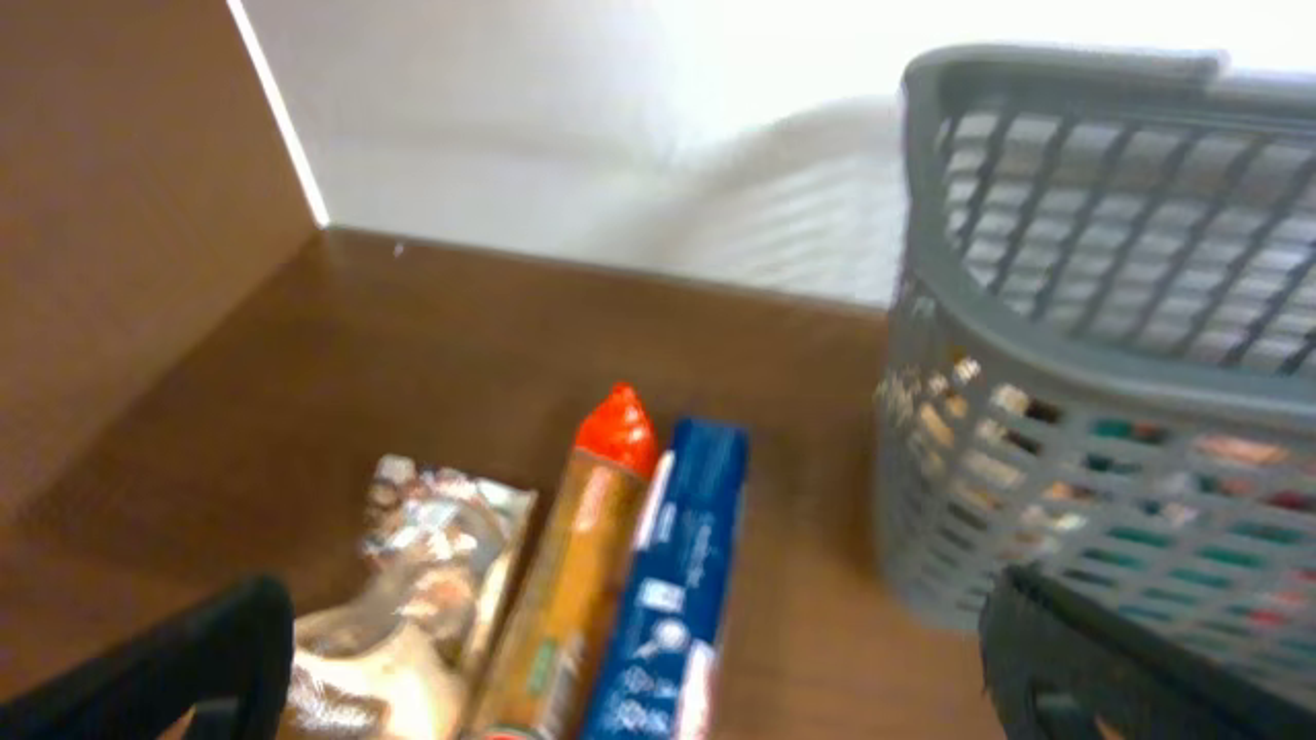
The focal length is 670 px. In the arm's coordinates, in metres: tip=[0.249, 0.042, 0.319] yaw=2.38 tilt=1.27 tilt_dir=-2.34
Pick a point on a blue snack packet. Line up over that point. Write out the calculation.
Blue snack packet: pixel (650, 701)
Going straight down, the gripper lands: below the picture
Gap right in the picture ≈ 0.003 m
Gap up in the picture ≈ 0.083 m
Picture right, in the arm's axes = (cos(yaw), sin(yaw)) = (cos(2.38), sin(2.38)) = (-0.724, 0.690)
Picture up, in the arm's axes = (-sin(yaw), cos(yaw)) = (-0.690, -0.724)
Move = gap right * picture right + gap up * picture up = 0.003 * (-0.724, 0.690) + 0.083 * (-0.690, -0.724) = (-0.059, -0.058) m
New position = tip + move = (0.249, 0.042) + (-0.059, -0.058) = (0.190, -0.016) m
Length of the move = sqrt((-0.059)^2 + (-0.058)^2) = 0.083 m
Lined up before the move (within 0.02 m)? 0.083 >= 0.02, so no
